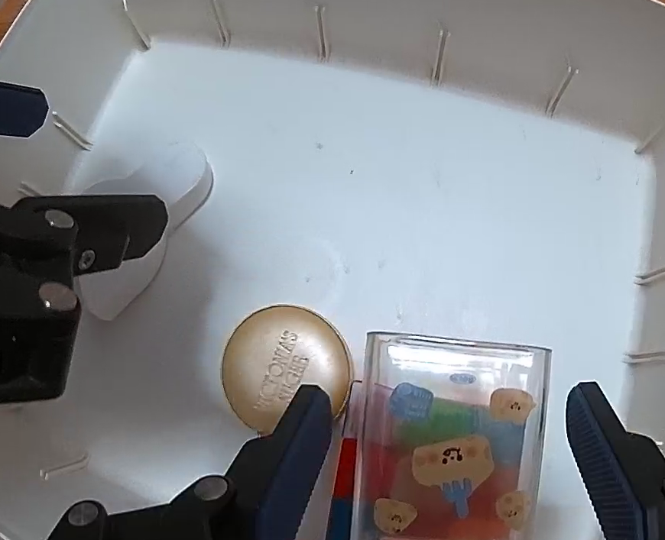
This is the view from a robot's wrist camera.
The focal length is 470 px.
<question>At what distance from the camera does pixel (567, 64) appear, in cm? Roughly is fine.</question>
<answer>~17 cm</answer>
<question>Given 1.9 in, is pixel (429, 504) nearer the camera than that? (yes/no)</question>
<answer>No</answer>
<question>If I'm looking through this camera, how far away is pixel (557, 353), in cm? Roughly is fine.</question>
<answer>~18 cm</answer>
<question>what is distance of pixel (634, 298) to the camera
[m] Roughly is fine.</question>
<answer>~0.18 m</answer>
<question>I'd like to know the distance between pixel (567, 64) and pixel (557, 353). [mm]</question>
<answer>~127 mm</answer>
